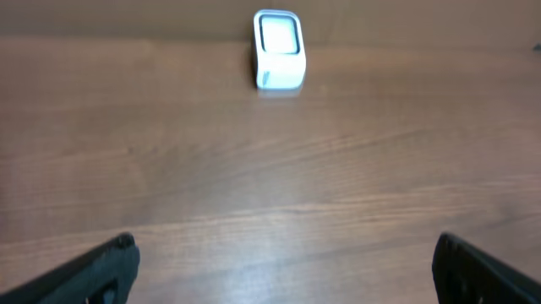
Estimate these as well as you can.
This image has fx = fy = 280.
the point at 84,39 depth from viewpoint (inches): 20.0
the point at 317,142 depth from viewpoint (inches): 18.8
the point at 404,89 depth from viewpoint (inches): 23.4
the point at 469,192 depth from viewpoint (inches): 18.9
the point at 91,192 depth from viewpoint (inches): 14.4
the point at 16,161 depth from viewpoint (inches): 14.6
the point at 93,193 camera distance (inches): 14.4
